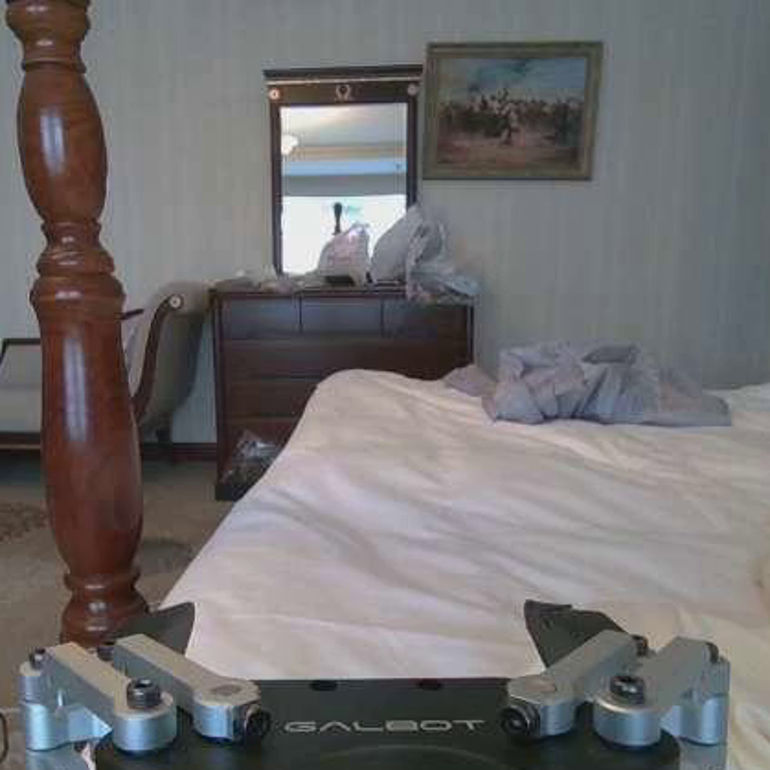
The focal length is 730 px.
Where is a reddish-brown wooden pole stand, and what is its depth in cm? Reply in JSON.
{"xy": [89, 427], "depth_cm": 70.4}
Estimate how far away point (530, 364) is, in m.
1.340
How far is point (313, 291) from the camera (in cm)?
319.2
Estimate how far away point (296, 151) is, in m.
3.503
